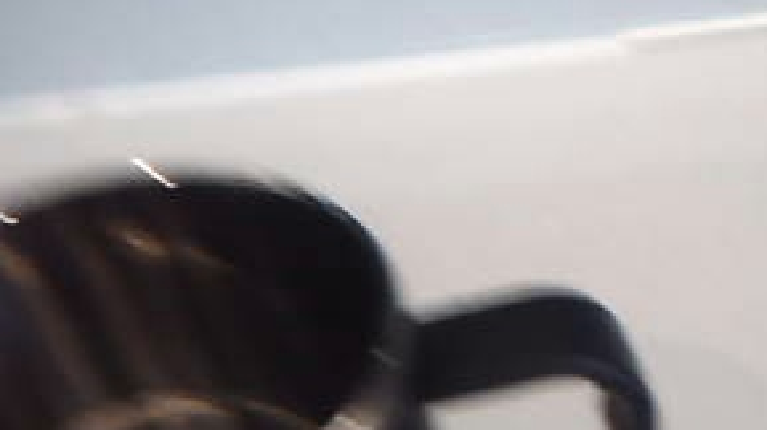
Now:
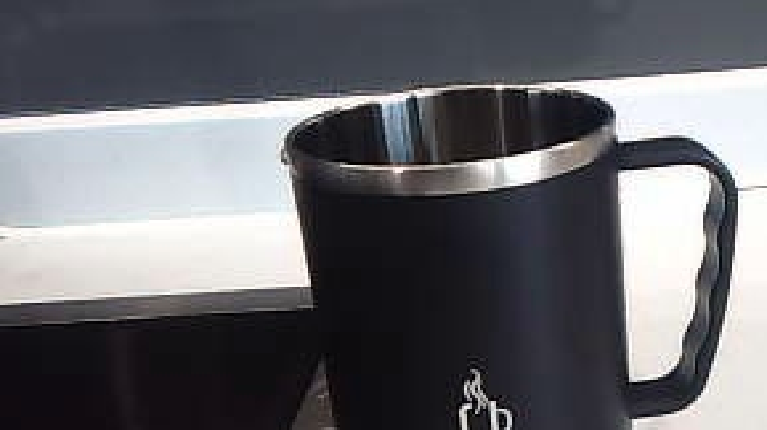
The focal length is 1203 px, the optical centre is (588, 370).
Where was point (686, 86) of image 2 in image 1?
out of view
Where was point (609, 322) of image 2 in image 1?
out of view
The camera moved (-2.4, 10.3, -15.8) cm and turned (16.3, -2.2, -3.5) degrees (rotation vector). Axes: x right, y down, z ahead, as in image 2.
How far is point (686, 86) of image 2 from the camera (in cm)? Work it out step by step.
Same point in image 1: out of view, so can't triangulate
Depth by eye ≈ 58.5 cm
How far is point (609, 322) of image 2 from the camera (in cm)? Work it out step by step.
Same point in image 1: out of view, so can't triangulate
Depth by eye ≈ 31.7 cm
